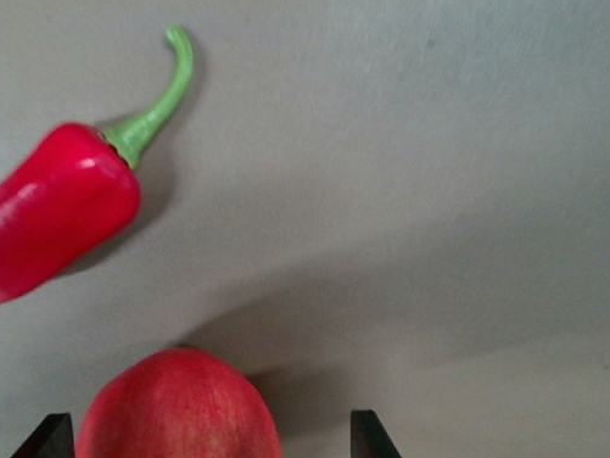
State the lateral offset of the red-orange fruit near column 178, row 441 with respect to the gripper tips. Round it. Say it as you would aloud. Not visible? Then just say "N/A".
Left by one centimetre.

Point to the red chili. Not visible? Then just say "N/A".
column 10, row 241

